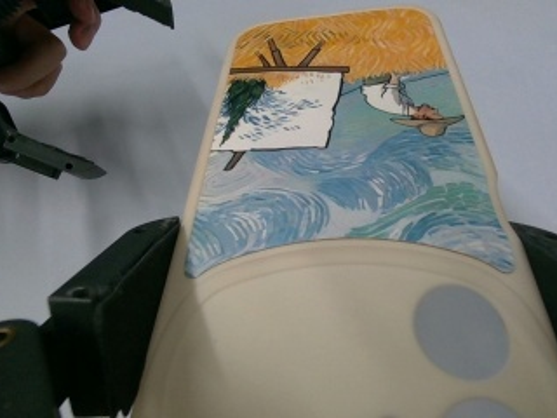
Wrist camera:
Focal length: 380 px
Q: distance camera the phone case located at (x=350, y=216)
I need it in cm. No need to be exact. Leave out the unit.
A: 9
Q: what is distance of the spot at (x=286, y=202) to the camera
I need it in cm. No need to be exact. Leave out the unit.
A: 10
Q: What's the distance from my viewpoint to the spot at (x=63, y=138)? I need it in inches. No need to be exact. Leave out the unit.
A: 12
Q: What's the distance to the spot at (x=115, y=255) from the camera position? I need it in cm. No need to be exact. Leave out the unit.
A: 9
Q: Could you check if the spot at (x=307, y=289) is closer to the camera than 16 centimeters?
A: Yes
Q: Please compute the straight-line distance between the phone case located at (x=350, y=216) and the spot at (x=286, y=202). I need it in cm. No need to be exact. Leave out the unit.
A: 2
